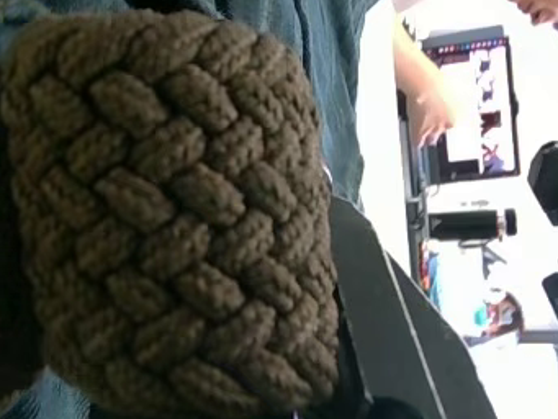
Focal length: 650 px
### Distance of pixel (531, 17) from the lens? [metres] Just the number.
1.102

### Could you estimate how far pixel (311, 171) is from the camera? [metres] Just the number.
0.064

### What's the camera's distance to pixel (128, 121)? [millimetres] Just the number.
54

